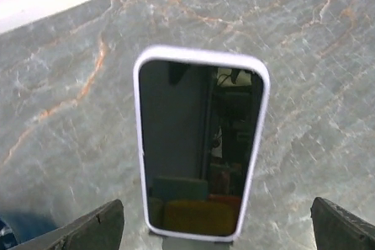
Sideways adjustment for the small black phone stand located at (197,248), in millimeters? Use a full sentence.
The off-center distance of the small black phone stand located at (197,248) from the gripper centerline is 23 millimeters to the left.
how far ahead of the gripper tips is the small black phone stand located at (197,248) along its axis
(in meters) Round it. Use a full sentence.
The gripper's remaining advance to be level with the small black phone stand located at (197,248) is 0.07 meters.
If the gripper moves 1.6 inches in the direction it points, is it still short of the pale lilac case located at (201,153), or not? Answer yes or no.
Yes
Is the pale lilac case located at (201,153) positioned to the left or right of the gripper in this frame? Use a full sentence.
Horizontally, the pale lilac case located at (201,153) is offset from the gripper to the left.
